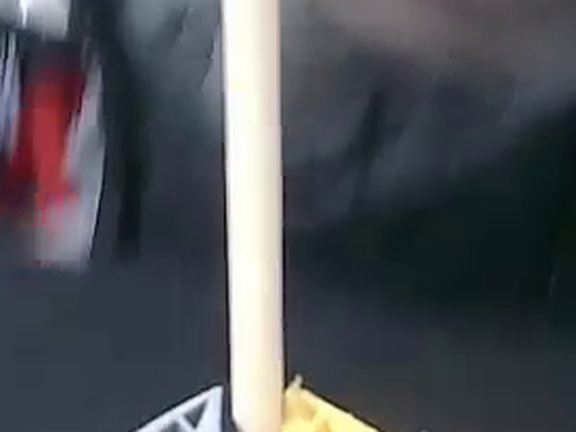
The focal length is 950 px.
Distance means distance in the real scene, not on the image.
> I'd like to know the distance between point (558, 34) and point (174, 206).
0.359m
> Looking at this photo, what's the depth of point (302, 40)?
0.656m
> If you measured from the camera, would point (76, 286) or point (558, 34) be closer?
point (76, 286)
> distance from camera to point (174, 206)?
0.815m
> Looking at this photo, what's the depth of point (99, 422)?
0.403m
